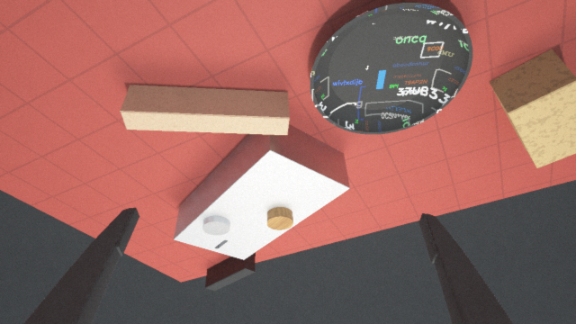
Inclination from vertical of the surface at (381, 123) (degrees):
40
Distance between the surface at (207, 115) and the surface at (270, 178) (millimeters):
77
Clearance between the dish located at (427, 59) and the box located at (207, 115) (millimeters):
19
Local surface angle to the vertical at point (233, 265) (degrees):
0
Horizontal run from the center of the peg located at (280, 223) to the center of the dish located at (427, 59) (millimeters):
160
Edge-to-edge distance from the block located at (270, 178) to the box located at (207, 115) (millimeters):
6
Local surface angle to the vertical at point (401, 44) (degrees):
90
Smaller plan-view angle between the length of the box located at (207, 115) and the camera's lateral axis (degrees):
5
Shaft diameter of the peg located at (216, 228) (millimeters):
26
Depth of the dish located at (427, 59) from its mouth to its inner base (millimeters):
14
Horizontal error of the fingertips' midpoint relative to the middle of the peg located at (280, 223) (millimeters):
184
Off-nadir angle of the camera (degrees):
50
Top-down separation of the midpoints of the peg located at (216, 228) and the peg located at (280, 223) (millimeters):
63
